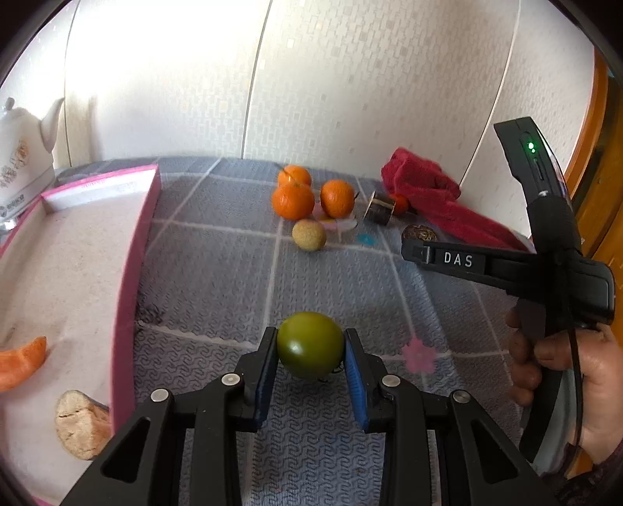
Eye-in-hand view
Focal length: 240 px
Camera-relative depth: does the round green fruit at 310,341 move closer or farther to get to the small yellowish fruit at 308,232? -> farther
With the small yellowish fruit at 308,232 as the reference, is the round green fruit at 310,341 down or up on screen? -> down
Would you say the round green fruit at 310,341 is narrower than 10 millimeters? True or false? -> false
